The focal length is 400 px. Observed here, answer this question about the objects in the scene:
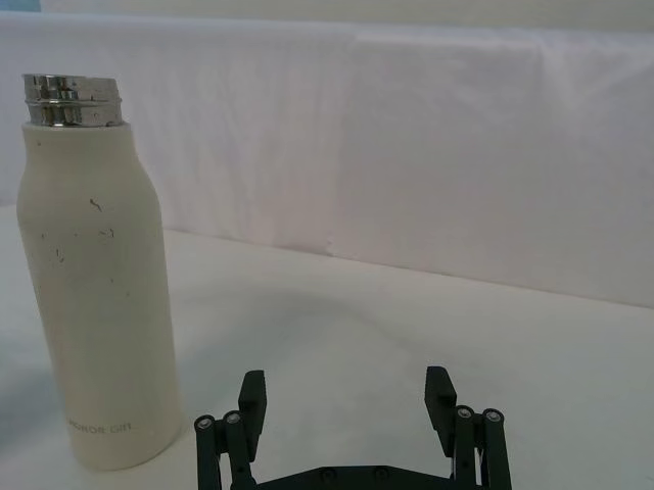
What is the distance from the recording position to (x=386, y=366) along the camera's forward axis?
35.6 centimetres

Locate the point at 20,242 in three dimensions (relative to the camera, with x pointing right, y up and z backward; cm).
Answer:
(-43.7, 1.3, -56.3)

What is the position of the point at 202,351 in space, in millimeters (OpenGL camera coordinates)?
(-116, -91, -364)

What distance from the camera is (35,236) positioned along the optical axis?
7.43 inches

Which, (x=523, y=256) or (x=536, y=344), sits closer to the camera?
(x=536, y=344)

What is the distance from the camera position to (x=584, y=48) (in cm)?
41.0

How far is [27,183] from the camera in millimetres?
187

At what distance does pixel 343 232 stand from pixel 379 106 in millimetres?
170

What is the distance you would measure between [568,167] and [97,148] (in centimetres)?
46.5

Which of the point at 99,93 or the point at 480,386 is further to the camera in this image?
the point at 480,386

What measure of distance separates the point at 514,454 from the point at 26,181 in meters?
0.331

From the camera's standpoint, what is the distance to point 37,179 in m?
0.184

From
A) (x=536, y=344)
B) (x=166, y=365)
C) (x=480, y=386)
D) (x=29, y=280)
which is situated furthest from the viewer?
(x=29, y=280)

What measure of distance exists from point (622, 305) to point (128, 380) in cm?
54.0

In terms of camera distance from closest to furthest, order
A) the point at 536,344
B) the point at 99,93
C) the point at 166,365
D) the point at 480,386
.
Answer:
1. the point at 99,93
2. the point at 166,365
3. the point at 480,386
4. the point at 536,344

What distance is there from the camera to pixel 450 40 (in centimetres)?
44.1

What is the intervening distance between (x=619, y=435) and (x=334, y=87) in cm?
44.0

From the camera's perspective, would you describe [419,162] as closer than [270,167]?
Yes

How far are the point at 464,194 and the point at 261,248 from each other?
292 millimetres

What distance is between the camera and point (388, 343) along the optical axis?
390 millimetres

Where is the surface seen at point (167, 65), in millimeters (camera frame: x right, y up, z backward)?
(-218, 249, -534)

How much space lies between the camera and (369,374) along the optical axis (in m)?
0.346

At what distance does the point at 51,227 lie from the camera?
18.6cm
